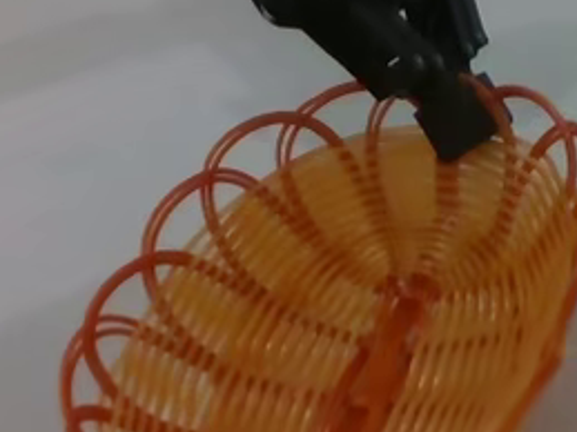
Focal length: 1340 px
which one is more distant point (257, 79) or point (390, 150)
point (257, 79)
Estimate depth: point (208, 339). Use cm.
approximately 38.6 cm
How far into the scene is point (206, 116), counting from the camera in cm?
approximately 56.6 cm
What's the camera's distance to point (495, 152) in cm?
approximately 39.8 cm
How much distance separates the camera from point (208, 116) in cm?
approximately 56.6 cm
From point (495, 152), how far is point (208, 116) in cm?
approximately 19.3 cm
